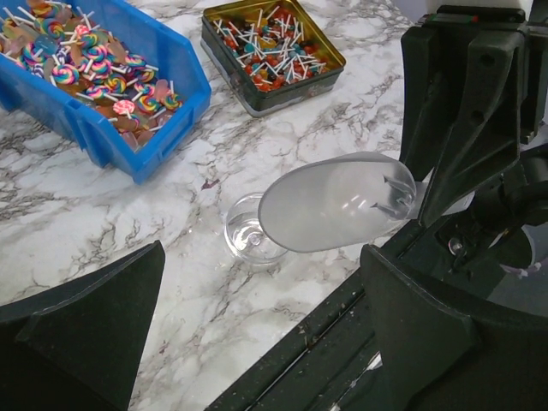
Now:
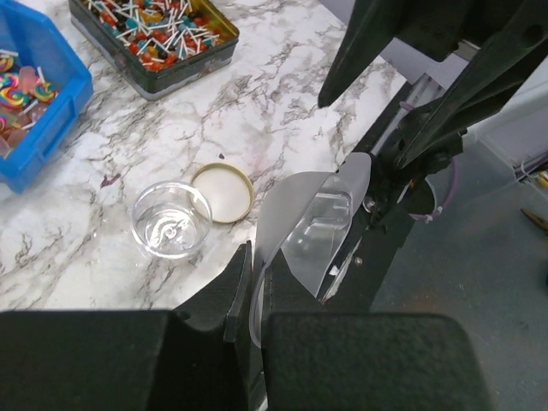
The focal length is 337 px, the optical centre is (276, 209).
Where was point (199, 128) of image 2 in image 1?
[294, 147]
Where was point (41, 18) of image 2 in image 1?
[184, 41]
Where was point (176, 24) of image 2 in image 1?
[288, 51]
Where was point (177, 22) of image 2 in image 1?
[289, 49]
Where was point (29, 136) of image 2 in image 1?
[155, 137]
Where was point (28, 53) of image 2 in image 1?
[166, 68]
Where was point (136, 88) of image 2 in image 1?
[244, 105]
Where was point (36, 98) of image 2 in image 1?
[164, 106]
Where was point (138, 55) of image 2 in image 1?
[251, 76]
